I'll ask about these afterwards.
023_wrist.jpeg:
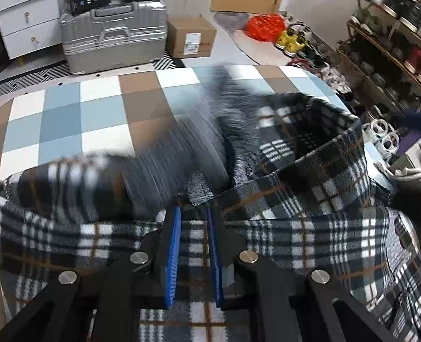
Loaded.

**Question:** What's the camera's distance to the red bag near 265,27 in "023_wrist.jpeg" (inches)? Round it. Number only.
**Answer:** 52

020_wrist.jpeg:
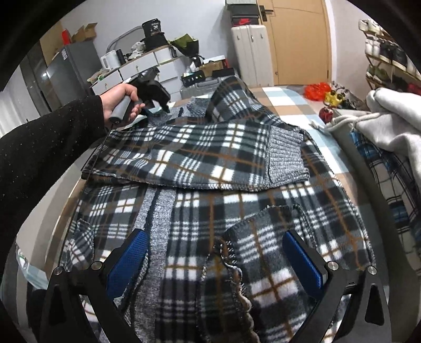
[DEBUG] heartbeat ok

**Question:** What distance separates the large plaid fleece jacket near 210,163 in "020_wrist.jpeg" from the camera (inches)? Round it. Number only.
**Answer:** 9

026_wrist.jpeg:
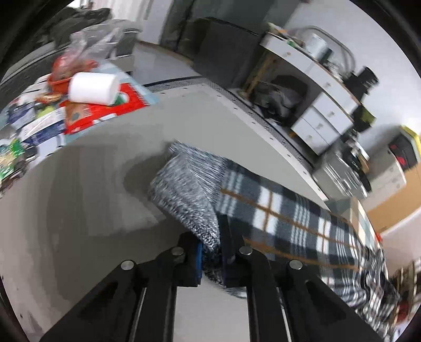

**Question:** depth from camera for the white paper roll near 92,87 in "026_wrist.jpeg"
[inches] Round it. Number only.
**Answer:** 9

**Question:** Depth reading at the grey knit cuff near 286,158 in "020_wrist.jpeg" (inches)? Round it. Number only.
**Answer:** 9

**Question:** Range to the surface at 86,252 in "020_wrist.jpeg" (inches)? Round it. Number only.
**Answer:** 7

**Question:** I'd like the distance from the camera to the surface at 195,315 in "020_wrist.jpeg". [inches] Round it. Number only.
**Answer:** 5

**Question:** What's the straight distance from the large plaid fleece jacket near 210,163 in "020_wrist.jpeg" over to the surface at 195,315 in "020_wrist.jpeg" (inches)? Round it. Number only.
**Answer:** 7

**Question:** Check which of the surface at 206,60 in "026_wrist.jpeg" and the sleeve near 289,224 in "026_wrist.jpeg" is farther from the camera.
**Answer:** surface at 206,60 in "026_wrist.jpeg"

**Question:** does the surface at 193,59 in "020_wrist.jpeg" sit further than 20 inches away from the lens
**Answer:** yes

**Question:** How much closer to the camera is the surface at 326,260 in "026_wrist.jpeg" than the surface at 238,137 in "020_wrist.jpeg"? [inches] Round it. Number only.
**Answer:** 3

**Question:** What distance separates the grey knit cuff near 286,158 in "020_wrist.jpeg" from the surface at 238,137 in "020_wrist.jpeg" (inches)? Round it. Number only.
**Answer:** 3

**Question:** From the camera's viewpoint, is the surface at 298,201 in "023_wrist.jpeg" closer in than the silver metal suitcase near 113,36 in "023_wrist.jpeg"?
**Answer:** yes

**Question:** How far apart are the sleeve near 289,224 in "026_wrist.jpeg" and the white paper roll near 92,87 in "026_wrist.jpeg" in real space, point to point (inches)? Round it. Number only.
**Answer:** 16

